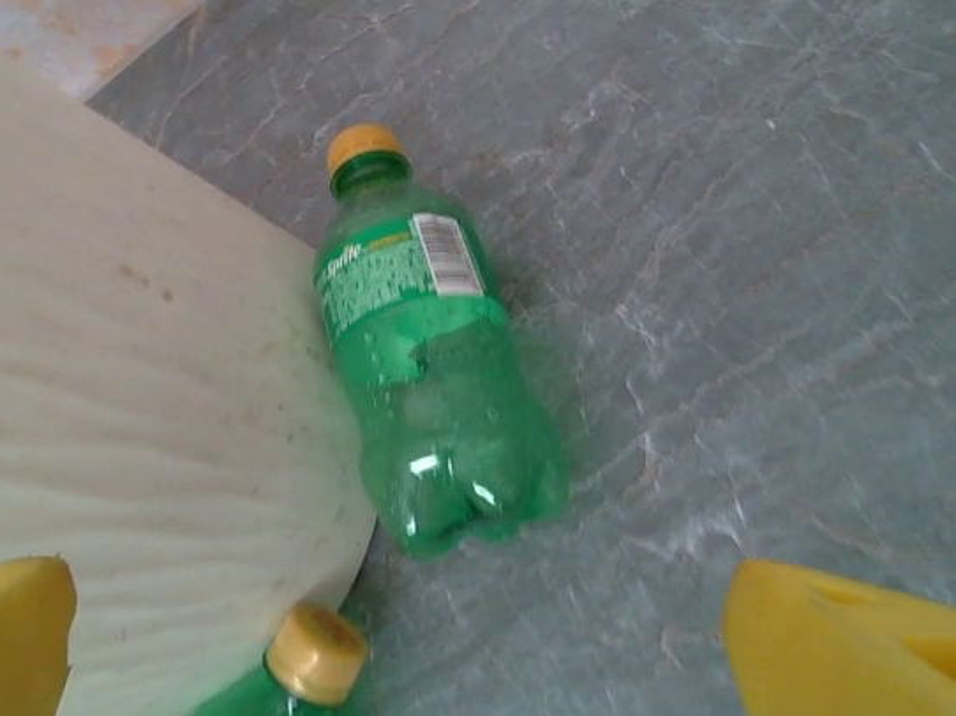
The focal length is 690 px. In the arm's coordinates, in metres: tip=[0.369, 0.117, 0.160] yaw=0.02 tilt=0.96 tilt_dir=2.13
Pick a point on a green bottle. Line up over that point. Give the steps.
Green bottle: pixel (464, 452)
Spot straight below the gripper: (684, 577)
Offset right in the image: about -0.044 m
Offset up in the image: about 0.035 m
Image right, in the arm's axes = (cos(yaw), sin(yaw)) = (cos(0.02), sin(0.02)) = (1.000, 0.020)
Image up, in the arm's axes = (-sin(yaw), cos(yaw)) = (-0.020, 1.000)
Move = offset right * image right + offset up * image up = -0.044 * (1.000, 0.020) + 0.035 * (-0.020, 1.000) = (-0.045, 0.034) m
Target = tip + move = (0.369, 0.117) + (-0.045, 0.034) = (0.324, 0.151) m
Distance to move = sqrt((-0.045)^2 + 0.034^2) = 0.056 m
Lined up before moving (within 0.02 m)? 0.056 >= 0.02, so no
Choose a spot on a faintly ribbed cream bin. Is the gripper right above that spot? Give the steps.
Faintly ribbed cream bin: pixel (80, 372)
Spot straight below the gripper: (684, 577)
Offset right in the image: about -0.091 m
Offset up in the image: about 0.045 m
Image right, in the arm's axes = (cos(yaw), sin(yaw)) = (cos(0.02), sin(0.02)) = (1.000, 0.020)
Image up, in the arm's axes = (-sin(yaw), cos(yaw)) = (-0.020, 1.000)
Move = offset right * image right + offset up * image up = -0.091 * (1.000, 0.020) + 0.045 * (-0.020, 1.000) = (-0.092, 0.043) m
Target = tip + move = (0.369, 0.117) + (-0.092, 0.043) = (0.277, 0.160) m
Distance to move = sqrt((-0.092)^2 + 0.043^2) = 0.102 m
Lined up (within 0.02 m)? 0.102 >= 0.02, so no
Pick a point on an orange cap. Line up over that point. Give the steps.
Orange cap: pixel (314, 655)
Spot straight below the gripper: (684, 577)
Offset right in the image: about -0.104 m
Offset up in the image: about -0.024 m
Image right, in the arm's axes = (cos(yaw), sin(yaw)) = (cos(0.02), sin(0.02)) = (1.000, 0.020)
Image up, in the arm's axes = (-sin(yaw), cos(yaw)) = (-0.020, 1.000)
Move = offset right * image right + offset up * image up = -0.104 * (1.000, 0.020) + (-0.024) * (-0.020, 1.000) = (-0.104, -0.026) m
Target = tip + move = (0.369, 0.117) + (-0.104, -0.026) = (0.265, 0.091) m
Distance to move = sqrt((-0.104)^2 + (-0.026)^2) = 0.107 m
Lined up before moving (within 0.02 m)? 0.107 >= 0.02, so no
